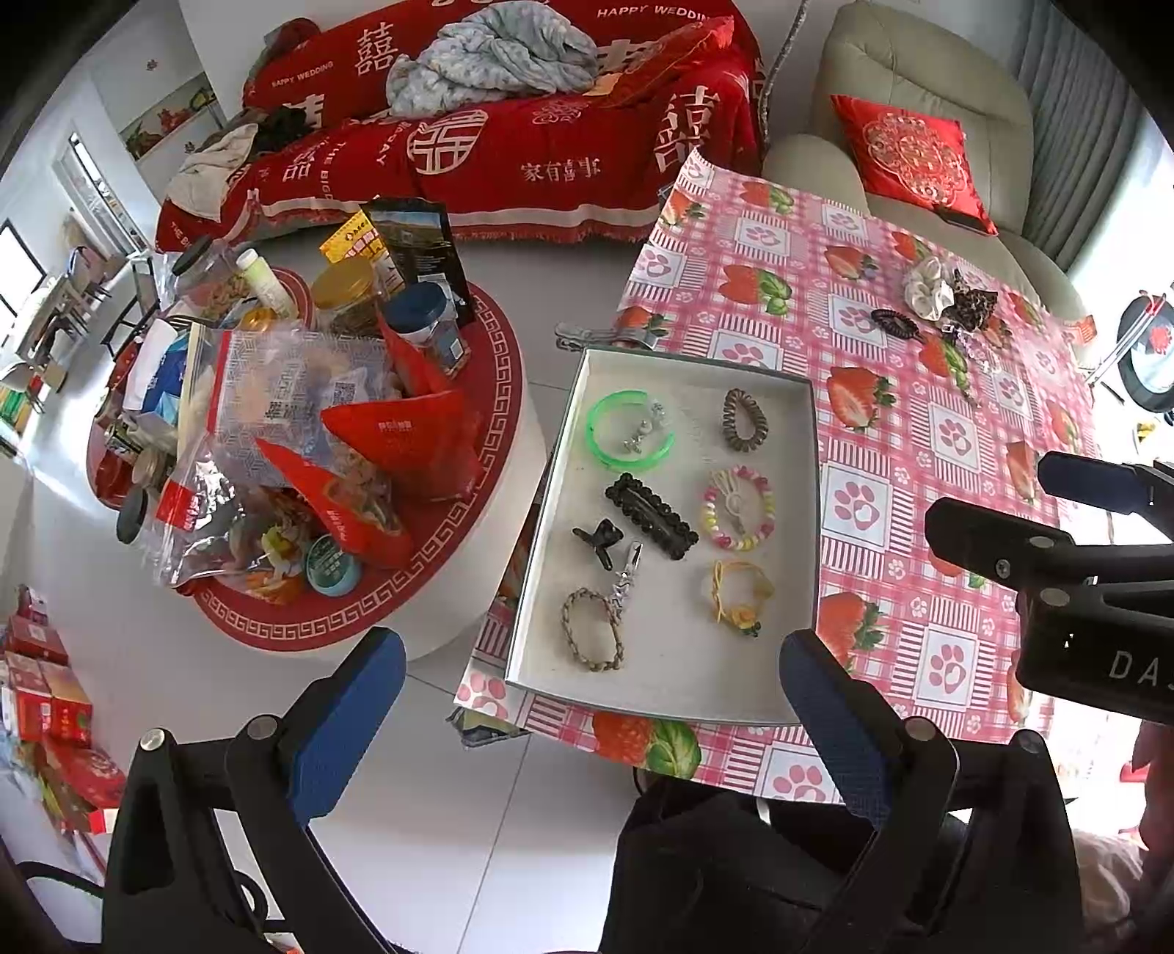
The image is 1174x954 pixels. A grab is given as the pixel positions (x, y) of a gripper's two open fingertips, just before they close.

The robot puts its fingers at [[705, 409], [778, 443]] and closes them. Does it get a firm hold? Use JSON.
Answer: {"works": true}

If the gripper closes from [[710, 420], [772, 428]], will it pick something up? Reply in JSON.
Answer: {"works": true}

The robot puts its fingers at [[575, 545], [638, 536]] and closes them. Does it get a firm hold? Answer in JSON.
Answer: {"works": false, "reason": "slips"}

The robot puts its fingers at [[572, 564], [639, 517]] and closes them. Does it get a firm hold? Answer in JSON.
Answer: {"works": true}

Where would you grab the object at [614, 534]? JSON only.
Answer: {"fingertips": [[580, 559], [631, 521]]}

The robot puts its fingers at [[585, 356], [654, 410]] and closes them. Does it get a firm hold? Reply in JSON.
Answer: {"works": false, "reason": "finger_hits_object"}

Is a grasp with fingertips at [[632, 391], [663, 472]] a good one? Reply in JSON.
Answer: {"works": true}

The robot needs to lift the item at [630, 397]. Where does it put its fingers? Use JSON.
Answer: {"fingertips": [[617, 382], [622, 428]]}

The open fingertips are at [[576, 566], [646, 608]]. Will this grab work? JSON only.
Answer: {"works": false, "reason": "blocked"}

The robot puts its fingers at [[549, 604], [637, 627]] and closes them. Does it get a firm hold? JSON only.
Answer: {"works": true}

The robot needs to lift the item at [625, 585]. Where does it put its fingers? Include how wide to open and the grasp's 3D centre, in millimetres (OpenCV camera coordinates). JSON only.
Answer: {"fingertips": [[549, 611], [638, 613]], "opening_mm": 66, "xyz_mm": [1, 82, 328]}

